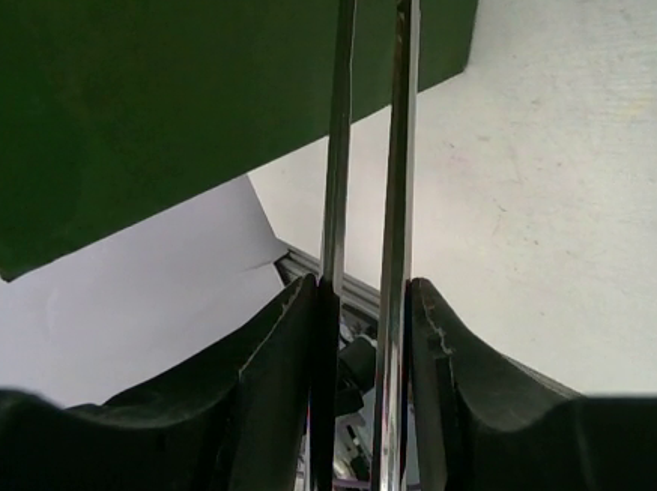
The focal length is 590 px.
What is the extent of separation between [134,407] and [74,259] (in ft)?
2.77

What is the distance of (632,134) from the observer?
0.908 feet

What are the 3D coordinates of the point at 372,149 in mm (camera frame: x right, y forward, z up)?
(39, 519, 85)

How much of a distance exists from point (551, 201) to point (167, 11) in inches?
9.74

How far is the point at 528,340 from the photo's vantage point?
1.511 ft

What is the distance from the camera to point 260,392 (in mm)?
89

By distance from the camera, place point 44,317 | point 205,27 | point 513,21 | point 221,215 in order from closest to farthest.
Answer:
point 205,27
point 513,21
point 44,317
point 221,215

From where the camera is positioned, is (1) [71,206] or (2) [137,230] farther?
(2) [137,230]

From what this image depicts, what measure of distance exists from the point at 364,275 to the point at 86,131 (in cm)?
49.9

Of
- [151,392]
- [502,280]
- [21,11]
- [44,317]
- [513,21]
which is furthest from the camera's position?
[44,317]

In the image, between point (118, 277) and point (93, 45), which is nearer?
point (93, 45)

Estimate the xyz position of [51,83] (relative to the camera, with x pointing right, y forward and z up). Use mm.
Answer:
(-93, 207, 55)

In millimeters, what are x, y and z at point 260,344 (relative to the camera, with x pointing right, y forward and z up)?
(-11, 100, -16)

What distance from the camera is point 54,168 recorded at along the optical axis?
0.728 ft

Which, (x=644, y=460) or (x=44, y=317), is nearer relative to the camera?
(x=644, y=460)

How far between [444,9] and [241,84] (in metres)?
0.13

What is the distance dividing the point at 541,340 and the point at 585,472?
0.44 meters

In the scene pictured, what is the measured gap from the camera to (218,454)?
0.07 metres

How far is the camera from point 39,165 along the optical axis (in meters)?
0.22

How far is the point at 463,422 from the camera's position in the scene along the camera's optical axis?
63 mm

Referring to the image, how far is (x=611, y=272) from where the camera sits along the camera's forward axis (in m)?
0.34

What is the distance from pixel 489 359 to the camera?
9.1 cm

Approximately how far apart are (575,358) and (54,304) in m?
0.70
